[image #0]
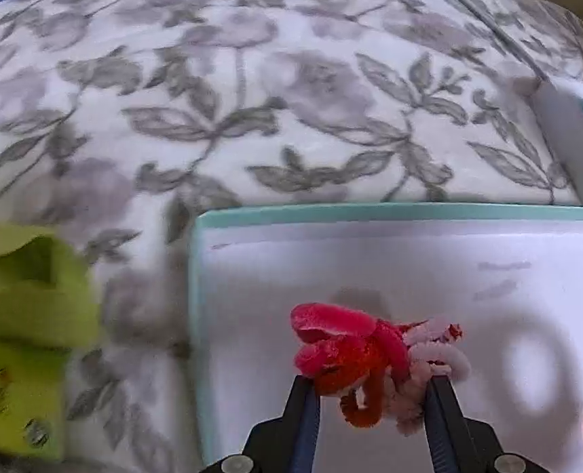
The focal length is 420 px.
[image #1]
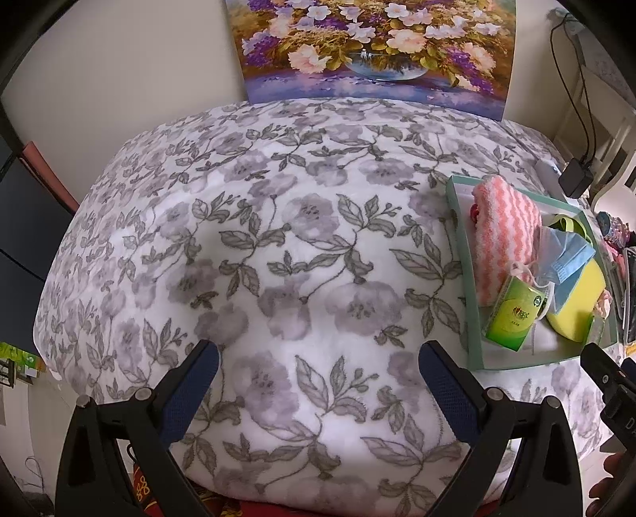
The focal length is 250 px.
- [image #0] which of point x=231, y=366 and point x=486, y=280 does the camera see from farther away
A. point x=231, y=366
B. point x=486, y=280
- B. point x=486, y=280
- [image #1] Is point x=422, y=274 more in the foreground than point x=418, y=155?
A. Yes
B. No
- A. Yes
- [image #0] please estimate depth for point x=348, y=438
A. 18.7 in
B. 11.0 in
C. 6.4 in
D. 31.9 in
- C. 6.4 in
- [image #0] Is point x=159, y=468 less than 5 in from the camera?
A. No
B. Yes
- A. No
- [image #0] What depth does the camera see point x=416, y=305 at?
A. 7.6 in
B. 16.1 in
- A. 7.6 in
